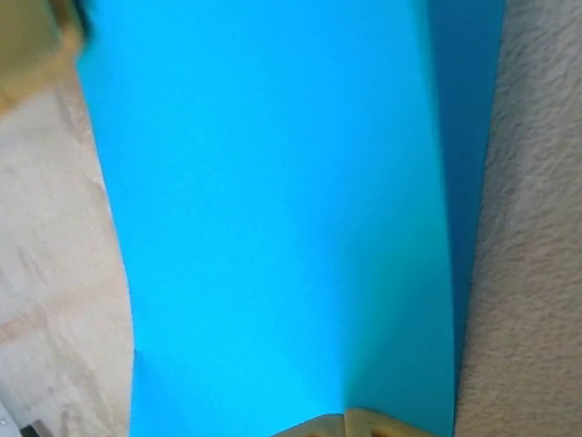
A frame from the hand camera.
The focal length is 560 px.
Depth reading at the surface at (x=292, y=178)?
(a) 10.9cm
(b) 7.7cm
(b) 7.7cm
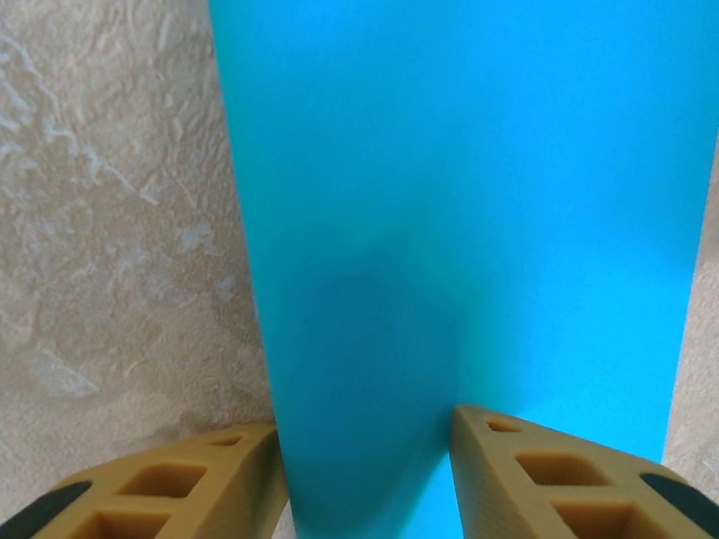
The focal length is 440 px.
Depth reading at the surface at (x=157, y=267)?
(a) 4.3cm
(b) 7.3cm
(b) 7.3cm
